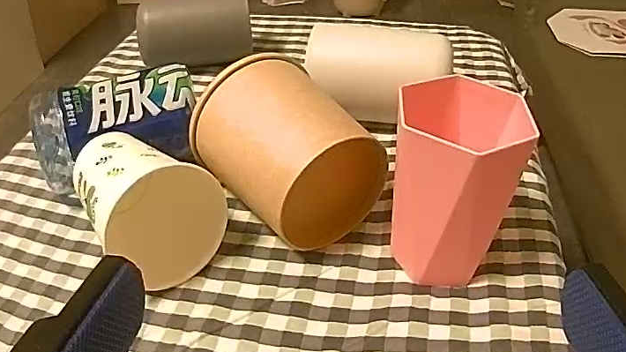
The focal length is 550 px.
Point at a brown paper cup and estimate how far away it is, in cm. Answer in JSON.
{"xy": [264, 129], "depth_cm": 28.0}
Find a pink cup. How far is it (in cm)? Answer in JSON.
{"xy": [455, 177], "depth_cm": 23.0}
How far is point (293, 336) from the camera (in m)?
0.248
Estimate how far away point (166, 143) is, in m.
0.325
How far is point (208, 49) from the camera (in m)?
0.467
